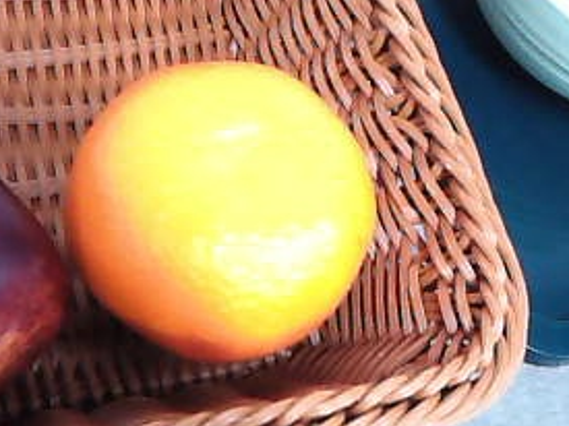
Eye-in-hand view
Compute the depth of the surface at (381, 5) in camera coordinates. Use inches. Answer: 10.4
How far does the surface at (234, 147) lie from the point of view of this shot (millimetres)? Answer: 221
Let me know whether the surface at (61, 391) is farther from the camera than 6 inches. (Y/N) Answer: Y
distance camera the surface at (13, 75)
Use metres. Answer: 0.289
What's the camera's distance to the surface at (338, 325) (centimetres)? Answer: 26.5
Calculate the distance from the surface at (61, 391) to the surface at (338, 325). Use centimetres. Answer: 7.9
